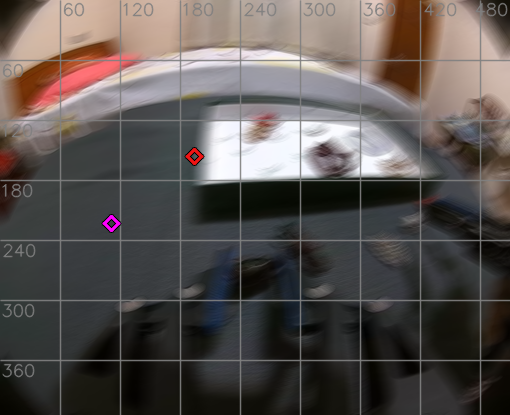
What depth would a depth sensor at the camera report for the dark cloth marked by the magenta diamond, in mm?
157
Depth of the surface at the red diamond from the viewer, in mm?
230
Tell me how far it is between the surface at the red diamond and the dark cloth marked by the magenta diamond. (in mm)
127
